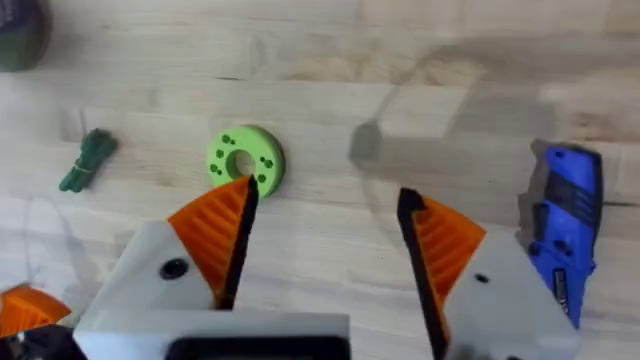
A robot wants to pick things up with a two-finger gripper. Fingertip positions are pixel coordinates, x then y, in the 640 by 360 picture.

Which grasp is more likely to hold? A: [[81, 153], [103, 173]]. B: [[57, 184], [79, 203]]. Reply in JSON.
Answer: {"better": "A", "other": "misses"}

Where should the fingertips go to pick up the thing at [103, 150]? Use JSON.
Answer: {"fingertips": [[75, 148], [108, 179]]}

